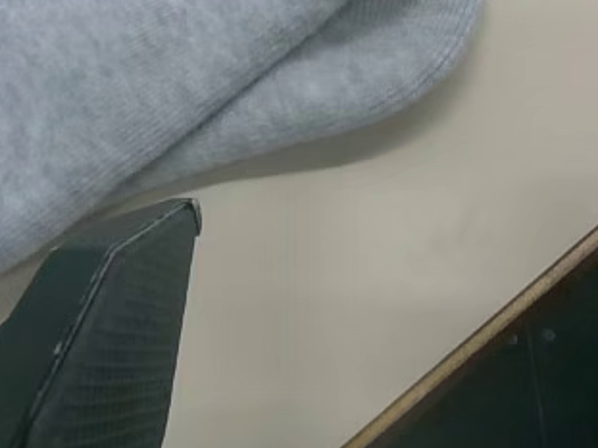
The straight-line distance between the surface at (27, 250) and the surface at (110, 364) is 4 in.
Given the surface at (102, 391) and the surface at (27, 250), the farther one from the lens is the surface at (27, 250).
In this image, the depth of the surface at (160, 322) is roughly 3 in.
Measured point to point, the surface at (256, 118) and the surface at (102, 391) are 4 in apart.
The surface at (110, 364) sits 3 in from the camera.
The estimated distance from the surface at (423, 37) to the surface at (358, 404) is 3 in.
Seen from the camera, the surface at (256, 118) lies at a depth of 6 in.
